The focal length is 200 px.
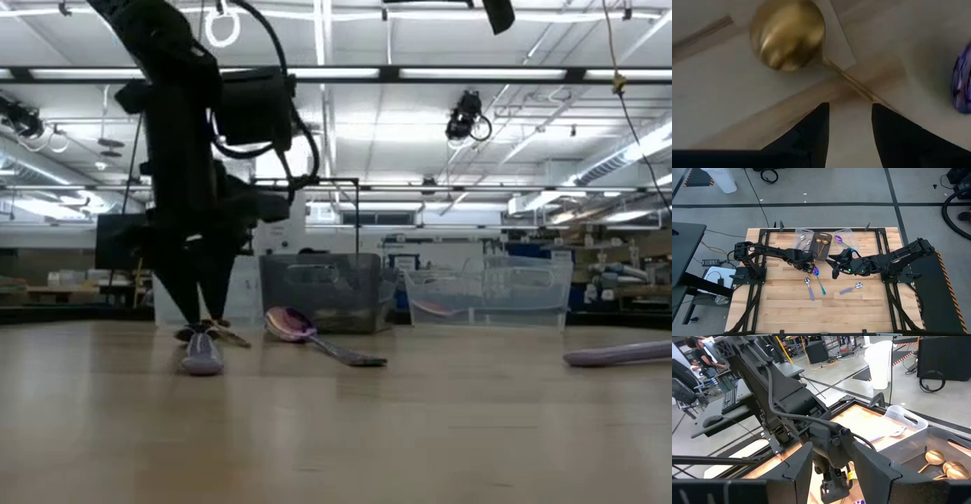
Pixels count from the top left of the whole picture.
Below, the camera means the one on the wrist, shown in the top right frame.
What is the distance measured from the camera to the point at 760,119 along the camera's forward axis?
0.12 meters

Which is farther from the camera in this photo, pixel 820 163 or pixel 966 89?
pixel 966 89

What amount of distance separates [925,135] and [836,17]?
0.07 meters

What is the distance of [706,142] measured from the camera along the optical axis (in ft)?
0.40

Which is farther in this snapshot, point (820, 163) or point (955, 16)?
point (955, 16)

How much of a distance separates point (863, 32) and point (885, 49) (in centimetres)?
1.7

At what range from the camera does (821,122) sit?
79 mm

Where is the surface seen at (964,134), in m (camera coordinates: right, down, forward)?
(0.103, 0.037, 0.135)

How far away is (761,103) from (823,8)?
0.214ft

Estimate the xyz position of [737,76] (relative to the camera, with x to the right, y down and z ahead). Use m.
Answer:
(-0.047, -0.004, 0.114)

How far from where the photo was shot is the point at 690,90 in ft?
0.38

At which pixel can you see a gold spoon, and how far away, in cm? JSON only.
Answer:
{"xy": [788, 33], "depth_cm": 9.7}

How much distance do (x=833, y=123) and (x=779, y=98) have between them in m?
0.04

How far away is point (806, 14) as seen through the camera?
0.324ft

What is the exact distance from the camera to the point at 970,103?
0.10 meters

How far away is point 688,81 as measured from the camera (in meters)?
0.11

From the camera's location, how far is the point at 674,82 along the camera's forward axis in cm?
11.3

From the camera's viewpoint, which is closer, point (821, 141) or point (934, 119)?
point (821, 141)
